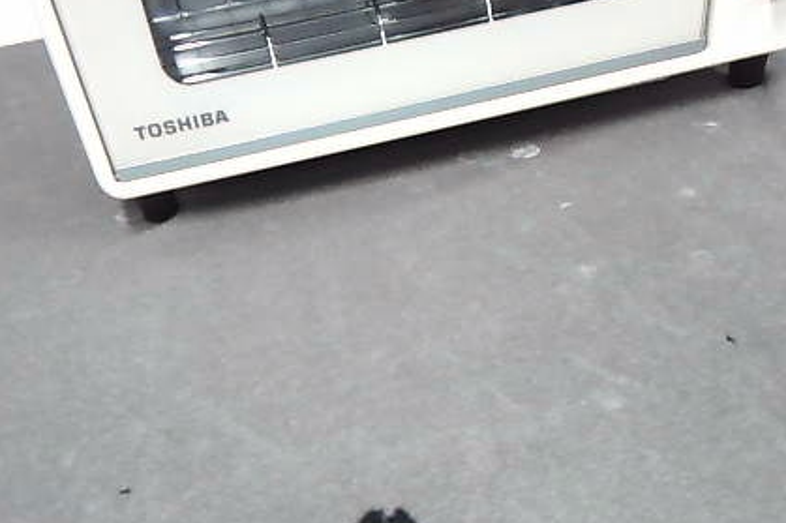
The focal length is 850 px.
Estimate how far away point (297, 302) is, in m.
0.357
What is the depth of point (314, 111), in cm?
39.0
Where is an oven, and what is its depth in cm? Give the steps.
Position in the image: (293, 55)
Edge pixels: (51, 57), (760, 57)
Apparent span = 760 - 51 = 709 px
Real span ~ 34.1 cm
Distance = focal length * real span / apparent span = 850 * 34.1 / 709 = 40.9 cm
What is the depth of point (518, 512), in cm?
25.9
